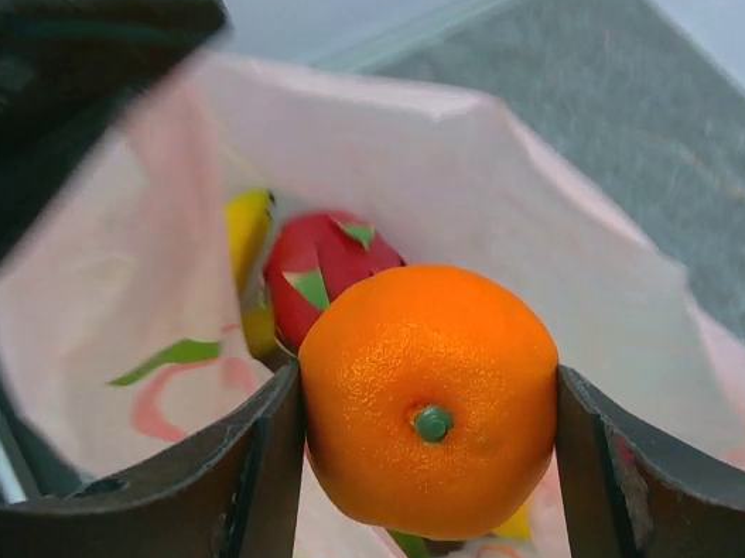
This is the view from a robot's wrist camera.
Tell me the width of the orange toy fruit @ (429, 393) in the real world.
Best guess: 5.6 cm.
Camera-to-orange toy fruit @ (429, 393) range?
That's 11.7 cm.
what is distance of the red fruit @ (324, 266) to the camera
It's 33.5 cm away.
Now find how far the red fruit @ (324, 266) is from the orange toy fruit @ (429, 393).
Looks like 23.2 cm.
